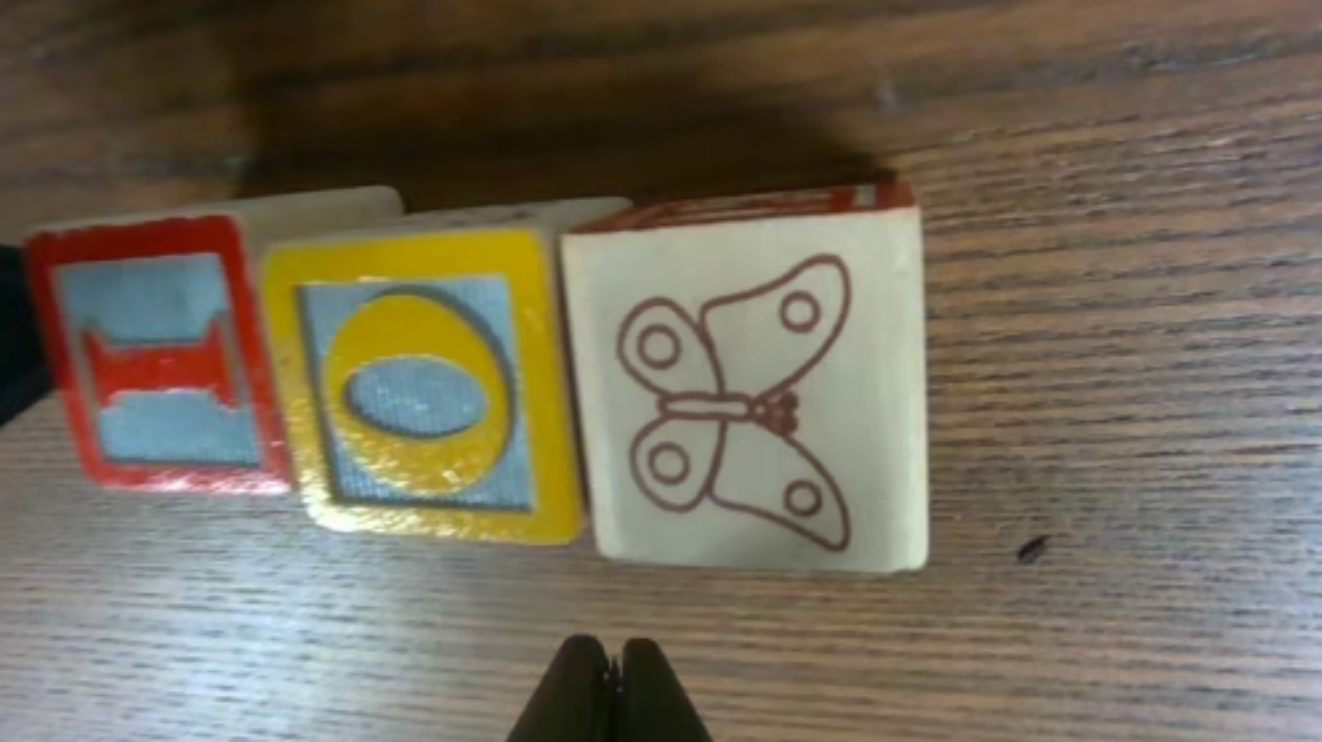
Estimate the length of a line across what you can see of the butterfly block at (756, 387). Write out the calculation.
Physical size ~ 2.9 cm
Edges: (579, 405), (924, 372)
Apparent size = sqrt((924 - 579)**2 + (405 - 372)**2) = 347 px
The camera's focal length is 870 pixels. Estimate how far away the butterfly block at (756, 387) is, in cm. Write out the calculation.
Distance from the camera = focal length * physical size / apparent size = 870 * 2.9 / 347 = 7.3 cm
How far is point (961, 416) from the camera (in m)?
0.097
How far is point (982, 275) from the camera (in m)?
0.093
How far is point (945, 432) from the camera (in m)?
0.098
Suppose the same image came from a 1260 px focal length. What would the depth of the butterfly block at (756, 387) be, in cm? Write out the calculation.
Distance from the camera = focal length * physical size / apparent size = 1260 * 2.9 / 347 = 10.5 cm
